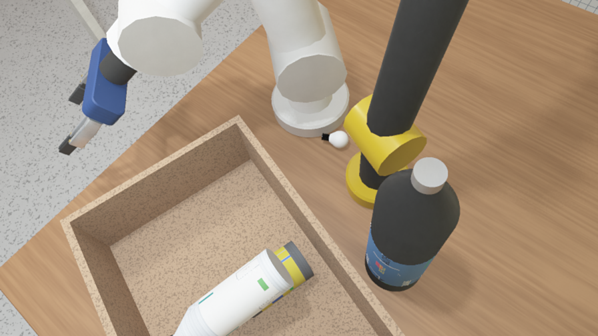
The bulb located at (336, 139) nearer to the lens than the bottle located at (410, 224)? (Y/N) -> N.
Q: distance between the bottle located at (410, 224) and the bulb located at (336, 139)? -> 337 mm.
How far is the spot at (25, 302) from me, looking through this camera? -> 675 mm.
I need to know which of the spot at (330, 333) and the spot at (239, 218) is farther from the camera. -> The spot at (239, 218).
